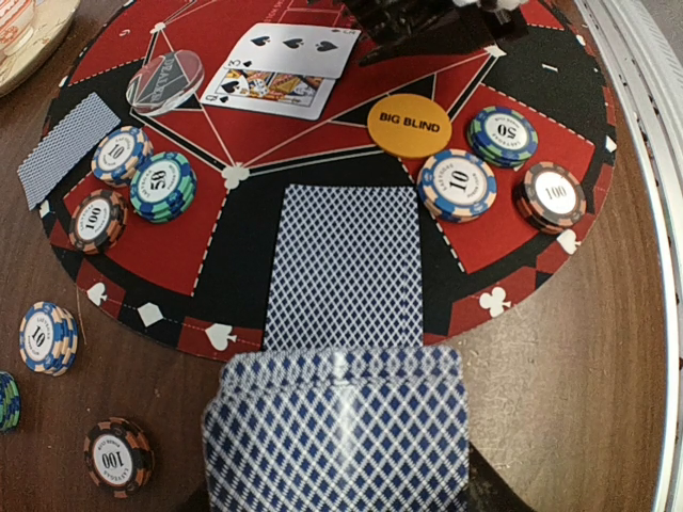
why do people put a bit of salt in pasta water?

It seasons the pasta as it cooks.

Find the distance between the face-down card at pixel (x=346, y=266) and the camera. Use mm. Answer in a sentence.

It's about 167 mm away.

Please report the distance between the lens and the spot at (x=199, y=43). Use mm. Tell me briefly.

Depth: 231 mm.

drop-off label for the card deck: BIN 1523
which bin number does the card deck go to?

The card deck goes to bin 1523.

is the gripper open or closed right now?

closed, on patterned cards

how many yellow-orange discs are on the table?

There is one yellow-orange disc.

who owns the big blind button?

can't tell from a photo

What's the spatial distance between the face-down card at pixel (x=346, y=266) and the spot at (x=48, y=184)? Use mm. Answer in a sentence.

It's about 225 mm.

